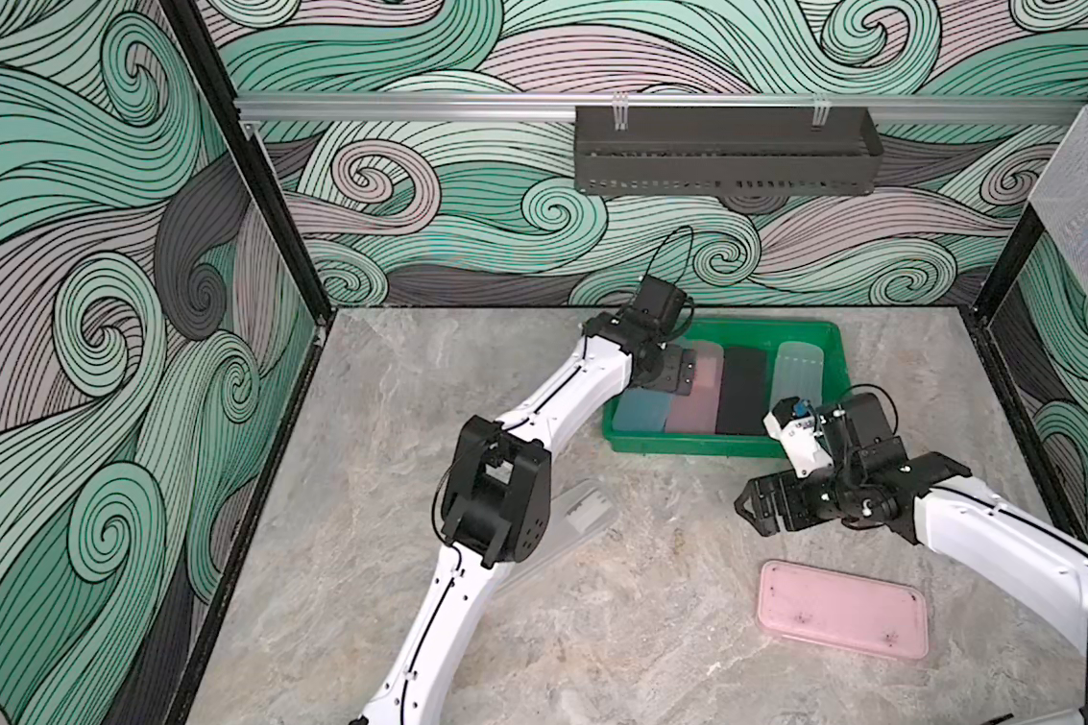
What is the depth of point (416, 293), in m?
1.260
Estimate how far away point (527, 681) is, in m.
0.838
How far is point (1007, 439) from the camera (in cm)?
107.2
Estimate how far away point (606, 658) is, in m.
0.854
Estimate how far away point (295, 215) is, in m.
1.132
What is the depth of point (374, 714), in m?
0.661
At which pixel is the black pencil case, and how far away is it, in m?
(743, 389), 1.106 m
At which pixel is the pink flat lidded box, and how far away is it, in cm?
(882, 617), 85.5 cm
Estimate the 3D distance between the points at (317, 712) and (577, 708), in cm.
30.4
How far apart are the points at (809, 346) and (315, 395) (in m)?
0.806
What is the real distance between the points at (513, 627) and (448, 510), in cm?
27.7
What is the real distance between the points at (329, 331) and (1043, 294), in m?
1.189
